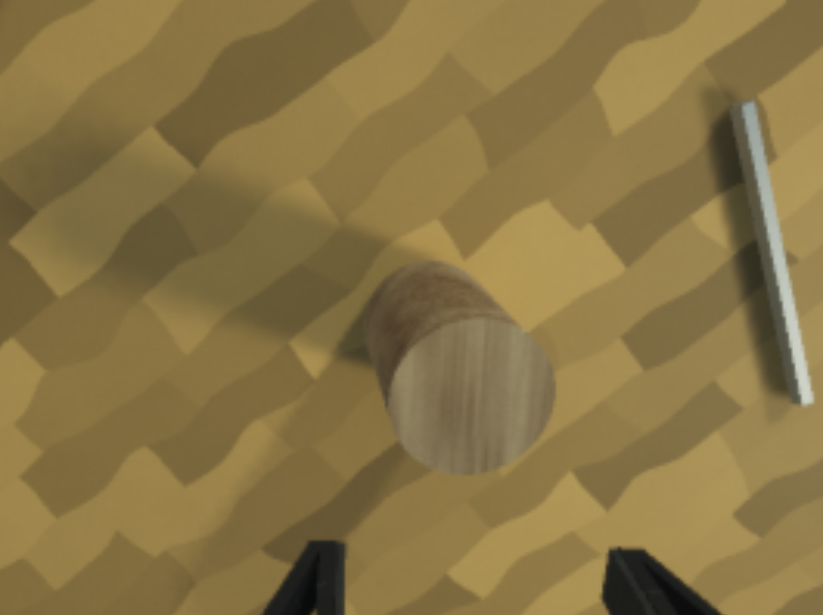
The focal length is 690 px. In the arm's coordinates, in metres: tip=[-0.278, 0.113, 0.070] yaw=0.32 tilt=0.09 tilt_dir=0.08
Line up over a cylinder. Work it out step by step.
Cylinder: pixel (454, 371)
Going straight down, the gripper lands at: (427, 448)
Gap right in the image ≈ 0.004 m
Gap up in the image ≈ 0.016 m
Image right, in the arm's axes = (cos(yaw), sin(yaw)) = (cos(0.32), sin(0.32)) = (0.949, 0.315)
Image up, in the arm's axes = (-sin(yaw), cos(yaw)) = (-0.315, 0.949)
Move = gap right × image right + gap up × image up = 0.004 × (0.949, 0.315) + 0.016 × (-0.315, 0.949) = (-0.001, 0.016) m
Target = tip + move = (-0.278, 0.113) + (-0.001, 0.016) = (-0.279, 0.129) m
Length of the move = √((-0.001)² + 0.016²) = 0.016 m
Lined up to begin with (within 0.02 m)? 0.016 < 0.02, so yes
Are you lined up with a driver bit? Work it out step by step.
Driver bit: pixel (771, 250)
Going straight down, the gripper lands at: (427, 448)
Gap right in the image ≈ 0.091 m
Gap up in the image ≈ 0.031 m
Image right, in the arm's axes = (cos(yaw), sin(yaw)) = (cos(0.32), sin(0.32)) = (0.949, 0.315)
Image up, in the arm's axes = (-sin(yaw), cos(yaw)) = (-0.315, 0.949)
Move = gap right × image right + gap up × image up = 0.091 × (0.949, 0.315) + 0.031 × (-0.315, 0.949) = (0.077, 0.058) m
Target = tip + move = (-0.278, 0.113) + (0.077, 0.058) = (-0.201, 0.171) m
Length of the move = √(0.077² + 0.058²) = 0.096 m
Lined up (within 0.02 m)? 0.096 ≥ 0.02, so no
